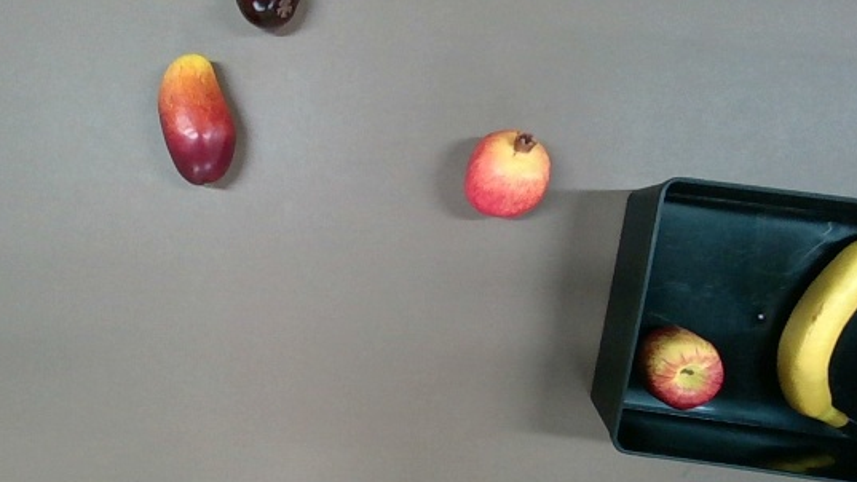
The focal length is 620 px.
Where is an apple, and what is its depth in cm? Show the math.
Location: (682, 366)
Edges: (661, 400), (698, 337)
Apparent size = √((698 − 661)² + (400 − 337)²) = 73 px
True size ≈ 6.7 cm
Depth = focal length × true size / apparent size = 620 × 6.7 / 73 = 56.9 cm
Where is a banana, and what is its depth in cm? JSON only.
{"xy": [824, 351], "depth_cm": 56.7}
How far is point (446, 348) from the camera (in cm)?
64.2
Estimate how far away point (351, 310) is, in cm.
64.3
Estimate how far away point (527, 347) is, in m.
0.636
